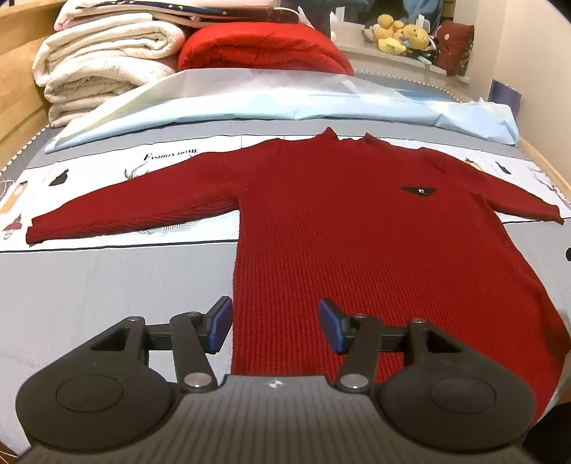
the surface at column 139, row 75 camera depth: 62.0 cm
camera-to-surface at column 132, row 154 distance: 52.4 cm
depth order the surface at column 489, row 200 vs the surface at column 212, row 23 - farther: The surface at column 212, row 23
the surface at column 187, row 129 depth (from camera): 60.4 cm
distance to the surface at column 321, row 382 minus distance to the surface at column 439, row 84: -112.7 cm
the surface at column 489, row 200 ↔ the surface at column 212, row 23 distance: 95.0 cm
